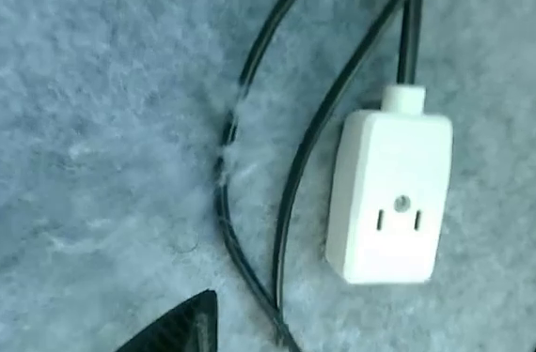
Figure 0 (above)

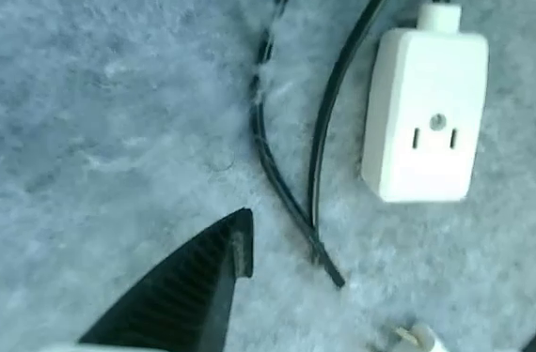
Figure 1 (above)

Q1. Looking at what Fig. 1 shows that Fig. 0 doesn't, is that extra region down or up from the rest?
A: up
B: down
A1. B

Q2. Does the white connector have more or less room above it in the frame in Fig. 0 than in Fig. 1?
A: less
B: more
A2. B

